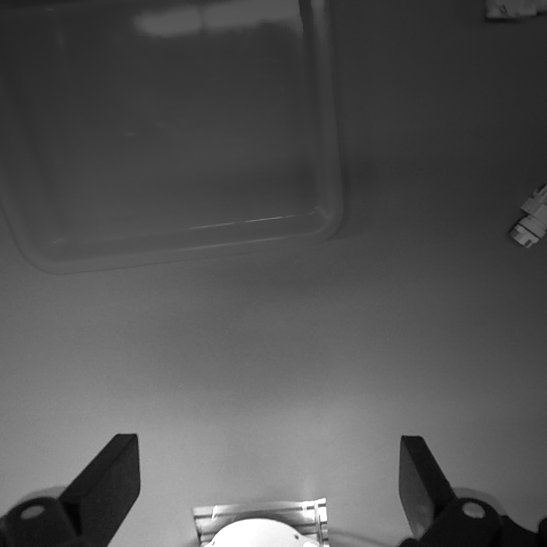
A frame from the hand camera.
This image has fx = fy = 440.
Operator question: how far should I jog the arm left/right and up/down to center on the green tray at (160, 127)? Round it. left: 12 centimetres, then up: 19 centimetres
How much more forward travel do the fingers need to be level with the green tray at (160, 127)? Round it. 28 centimetres
